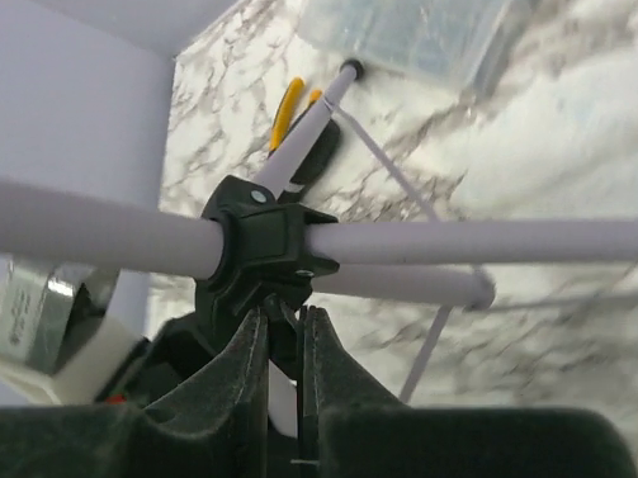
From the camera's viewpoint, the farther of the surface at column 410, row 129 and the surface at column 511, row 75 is the surface at column 410, row 129.
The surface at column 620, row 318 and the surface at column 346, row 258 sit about 19.8 centimetres from each other.
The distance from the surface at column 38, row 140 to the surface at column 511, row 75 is 62.1 centimetres.
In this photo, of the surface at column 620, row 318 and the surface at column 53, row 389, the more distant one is the surface at column 620, row 318.
